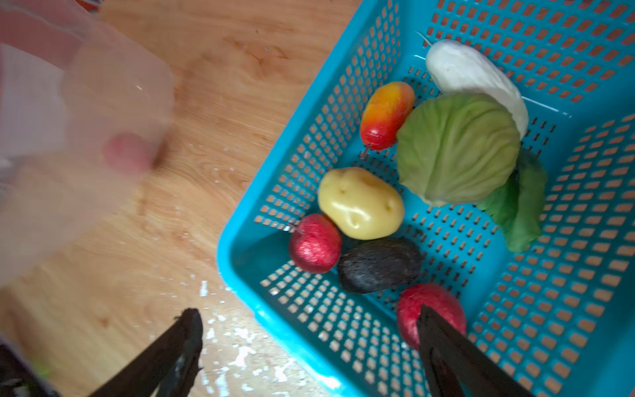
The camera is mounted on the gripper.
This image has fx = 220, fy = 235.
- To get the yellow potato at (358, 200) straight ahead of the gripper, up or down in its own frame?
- Down
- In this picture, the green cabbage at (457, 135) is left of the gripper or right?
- Right
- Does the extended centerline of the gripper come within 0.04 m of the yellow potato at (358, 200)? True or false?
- False
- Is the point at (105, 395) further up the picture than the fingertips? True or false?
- False
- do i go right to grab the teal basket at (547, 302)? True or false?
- True
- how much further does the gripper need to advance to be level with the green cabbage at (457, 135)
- About 11.6 cm
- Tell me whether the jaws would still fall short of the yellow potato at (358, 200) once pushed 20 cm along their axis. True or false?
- False
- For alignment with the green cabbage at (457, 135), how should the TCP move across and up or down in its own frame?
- Right: 12.1 cm, up: 4.4 cm
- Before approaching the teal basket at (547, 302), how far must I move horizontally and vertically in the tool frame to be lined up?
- Right: 18.6 cm, down: 6.2 cm
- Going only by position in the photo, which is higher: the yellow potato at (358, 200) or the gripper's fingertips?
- The yellow potato at (358, 200)
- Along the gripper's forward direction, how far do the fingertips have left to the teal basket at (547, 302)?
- About 5.4 cm
